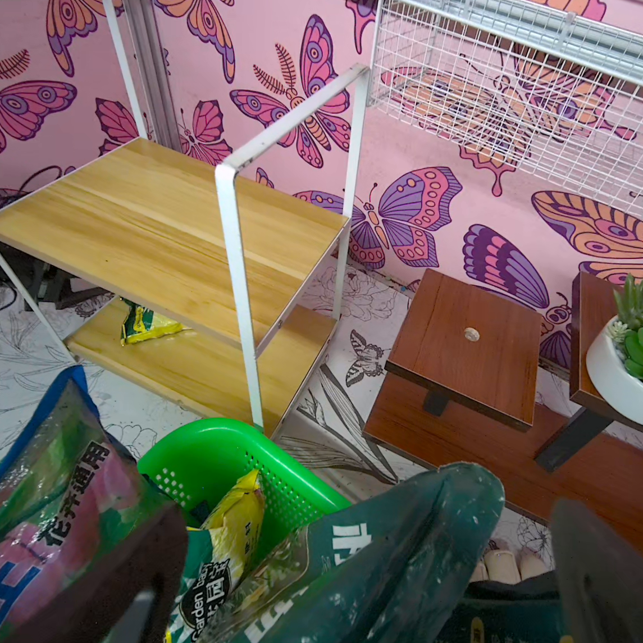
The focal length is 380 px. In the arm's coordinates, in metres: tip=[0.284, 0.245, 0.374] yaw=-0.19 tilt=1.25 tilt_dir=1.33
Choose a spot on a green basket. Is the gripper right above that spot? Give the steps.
Green basket: pixel (195, 464)
Going straight down, the gripper lands at: (342, 592)
Gap right in the image ≈ -0.135 m
Gap up in the image ≈ 0.131 m
Image right, in the arm's axes = (cos(yaw), sin(yaw)) = (cos(-0.19), sin(-0.19)) = (0.982, -0.189)
Image up, in the arm's axes = (-sin(yaw), cos(yaw)) = (0.189, 0.982)
Move = gap right * image right + gap up * image up = -0.135 * (0.982, -0.189) + 0.131 * (0.189, 0.982) = (-0.108, 0.154) m
Goal = tip + move = (0.284, 0.245) + (-0.108, 0.154) = (0.176, 0.399) m
Length of the move = sqrt((-0.108)^2 + 0.154^2) = 0.188 m
Lined up (within 0.02 m)? 0.188 >= 0.02, so no
